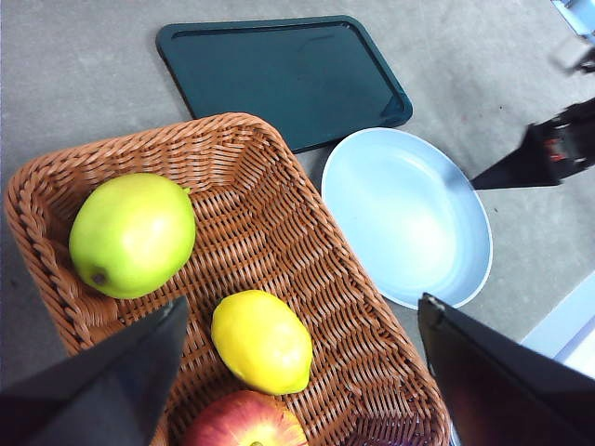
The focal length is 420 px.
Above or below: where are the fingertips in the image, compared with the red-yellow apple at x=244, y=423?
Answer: The fingertips appear above the red-yellow apple at x=244, y=423 in the image.
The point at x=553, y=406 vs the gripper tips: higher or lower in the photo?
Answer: The point at x=553, y=406 is lower in the photo.
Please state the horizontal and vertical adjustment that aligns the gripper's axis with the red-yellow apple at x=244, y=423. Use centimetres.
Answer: To center the red-yellow apple at x=244, y=423 on the tool axis, the gripper moves 3.5 cm to the left and 12.5 cm down.
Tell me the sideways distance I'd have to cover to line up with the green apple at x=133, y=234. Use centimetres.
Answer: About 10.1 cm to the left, I think.
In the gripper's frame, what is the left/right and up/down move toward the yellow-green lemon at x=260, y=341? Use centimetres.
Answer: The sideways and vertical offset from the gripper's axis to the yellow-green lemon at x=260, y=341 is 2.8 cm to the left and 9.1 cm down.
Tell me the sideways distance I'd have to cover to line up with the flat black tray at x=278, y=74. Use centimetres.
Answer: About 2.8 cm to the left, I think.
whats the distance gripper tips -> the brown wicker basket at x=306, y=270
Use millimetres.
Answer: Around 212 mm to the brown wicker basket at x=306, y=270.
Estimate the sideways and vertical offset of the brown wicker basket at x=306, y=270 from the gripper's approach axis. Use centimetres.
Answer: The sideways and vertical offset from the gripper's axis to the brown wicker basket at x=306, y=270 is 0.1 cm to the right and 8.5 cm down.
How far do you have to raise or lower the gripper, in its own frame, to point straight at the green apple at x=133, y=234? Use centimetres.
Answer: In the tool frame, the vertical correction needed to align with the green apple at x=133, y=234 is 2.2 cm down.
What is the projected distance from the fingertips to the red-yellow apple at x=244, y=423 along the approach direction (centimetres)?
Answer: Close to 7.7 cm.
